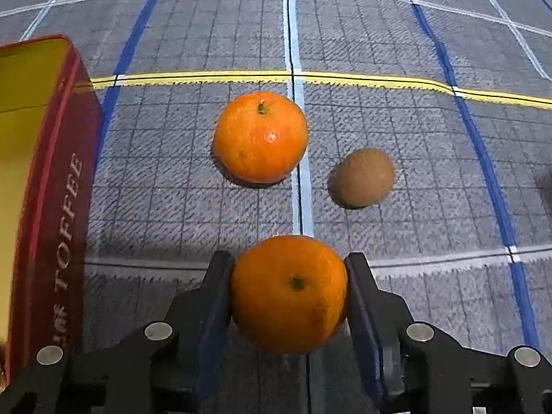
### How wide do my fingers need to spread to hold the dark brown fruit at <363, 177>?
2.9 centimetres

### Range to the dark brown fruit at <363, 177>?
15.0 centimetres

